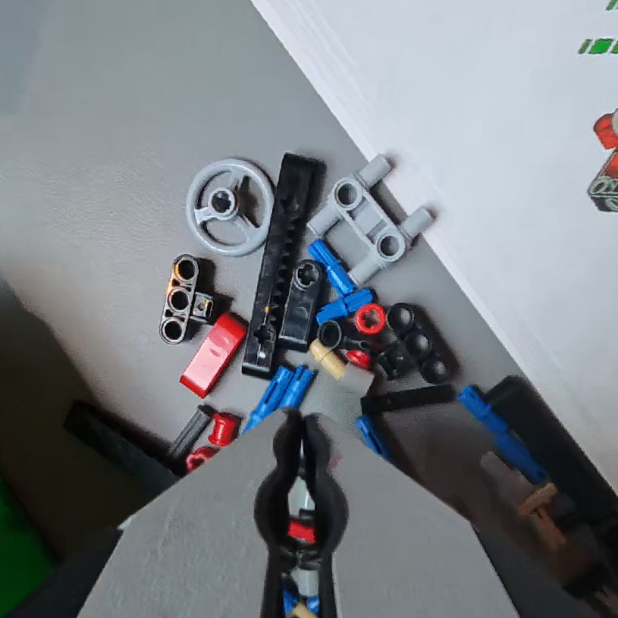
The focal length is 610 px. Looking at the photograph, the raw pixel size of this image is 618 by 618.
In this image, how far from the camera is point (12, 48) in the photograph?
0.181m

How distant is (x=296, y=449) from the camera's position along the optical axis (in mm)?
123

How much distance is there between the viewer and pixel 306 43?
0.171 meters

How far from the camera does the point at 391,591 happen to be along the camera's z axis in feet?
0.251

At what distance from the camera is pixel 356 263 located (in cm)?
16.9

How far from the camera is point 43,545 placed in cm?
17.4
